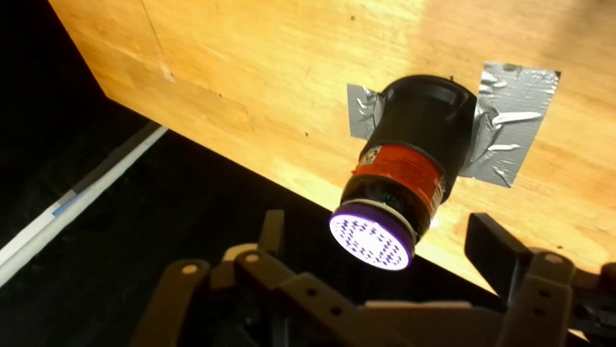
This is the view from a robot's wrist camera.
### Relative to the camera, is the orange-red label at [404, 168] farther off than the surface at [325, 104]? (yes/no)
no

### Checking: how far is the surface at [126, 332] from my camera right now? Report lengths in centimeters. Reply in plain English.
Looking through the camera, the surface at [126, 332] is about 73.6 cm away.

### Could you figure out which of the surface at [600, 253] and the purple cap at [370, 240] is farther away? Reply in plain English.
Of the surface at [600, 253] and the purple cap at [370, 240], the one with the larger depth is the surface at [600, 253].

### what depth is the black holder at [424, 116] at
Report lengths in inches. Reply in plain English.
The z-distance from the camera to the black holder at [424, 116] is 11.3 in.

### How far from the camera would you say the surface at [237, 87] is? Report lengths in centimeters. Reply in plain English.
From where the picture was taken, the surface at [237, 87] is about 45.1 cm away.

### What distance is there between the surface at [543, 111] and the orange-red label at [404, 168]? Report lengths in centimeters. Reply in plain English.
The distance separating the surface at [543, 111] and the orange-red label at [404, 168] is roughly 11.3 cm.

